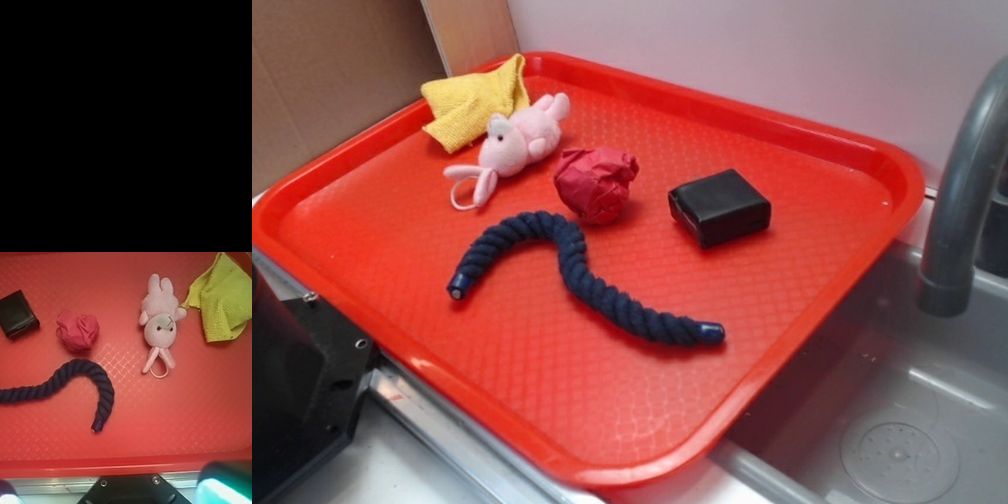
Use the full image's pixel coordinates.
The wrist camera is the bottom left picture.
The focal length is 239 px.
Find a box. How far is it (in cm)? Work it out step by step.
Pixel: (14, 314)
Opposite edges: (5, 296), (24, 333)
Span in pixels = √((24 - 5)² + (333 - 296)²) = 42 px
Actual span ≈ 5.0 cm
Depth = focal length × actual span / span in pixels = 239 × 5.0 / 42 = 28.5 cm
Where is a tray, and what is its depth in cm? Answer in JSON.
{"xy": [196, 416], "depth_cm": 29.1}
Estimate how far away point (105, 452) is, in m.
0.285
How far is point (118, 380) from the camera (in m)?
0.290
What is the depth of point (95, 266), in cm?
29.9
